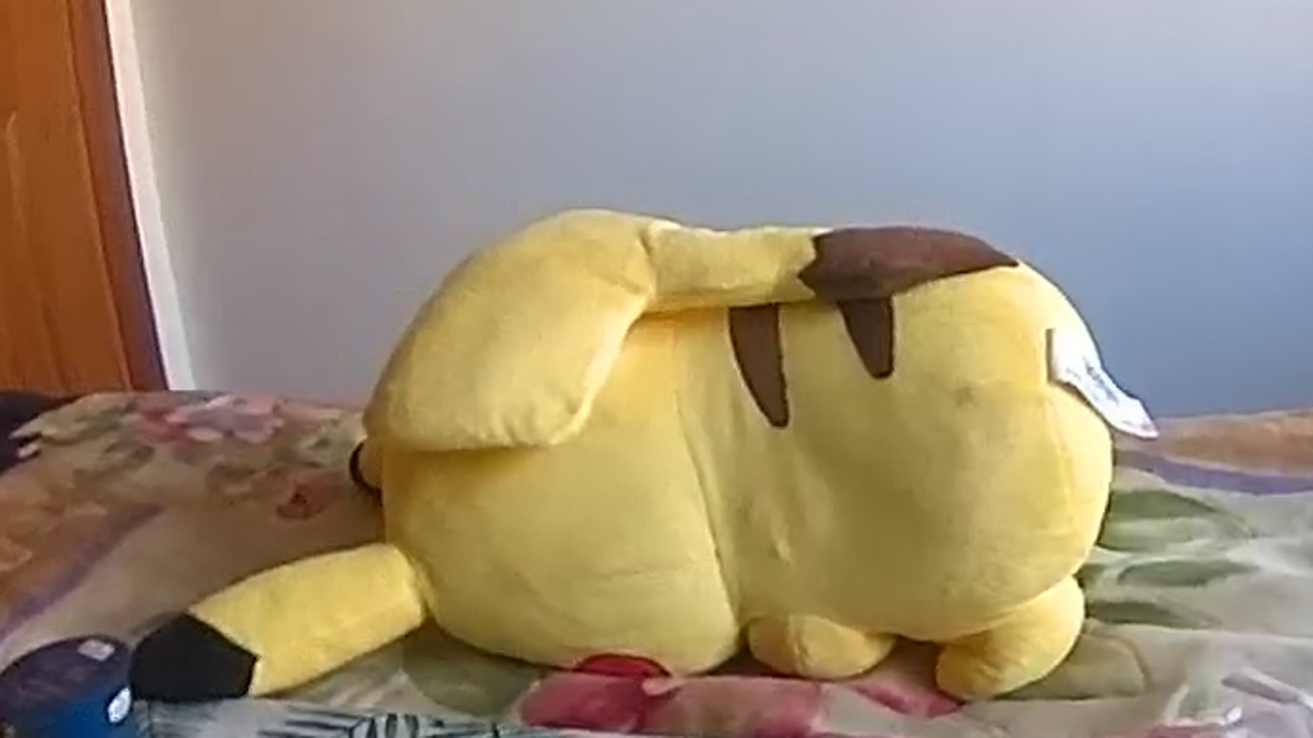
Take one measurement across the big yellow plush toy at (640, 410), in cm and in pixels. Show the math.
Physical size: about 22.1 cm
Endpoints: (640, 218), (642, 656)
Size in the image = sqrt((642 - 640)^2 + (656 - 218)^2) = 438 px
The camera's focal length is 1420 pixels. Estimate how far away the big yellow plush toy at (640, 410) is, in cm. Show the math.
Distance = focal length * physical size / size in the image = 1420 * 22.1 / 438 = 71.6 cm
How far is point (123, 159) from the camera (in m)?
1.832
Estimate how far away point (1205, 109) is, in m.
1.560
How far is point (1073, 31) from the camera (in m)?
1.559
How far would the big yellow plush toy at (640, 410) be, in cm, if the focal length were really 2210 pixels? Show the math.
Distance = focal length * physical size / size in the image = 2210 * 22.1 / 438 = 111.5 cm
